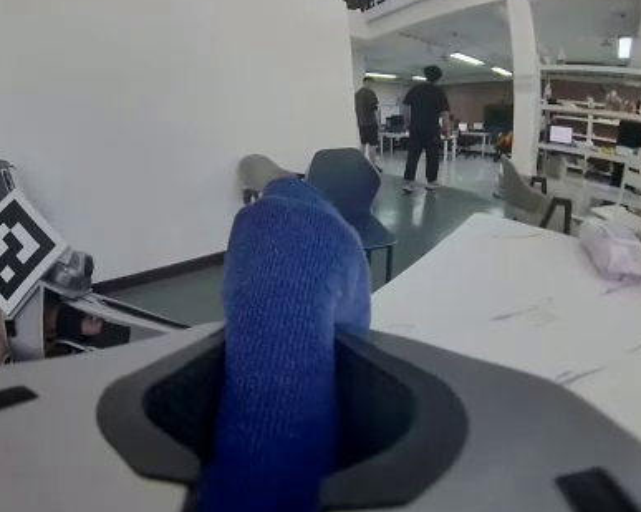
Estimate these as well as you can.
The spot at (378, 241) vs the blue cloth at (285, 322), which is nearer the lens?
a: the blue cloth at (285, 322)
b: the spot at (378, 241)

a

i need the depth for the spot at (72, 70)
a: 704 mm
b: 1269 mm
c: 390 mm

a

Estimate the true distance between the blue cloth at (285, 322) and the spot at (265, 388).
a: 45 mm
b: 24 mm

b

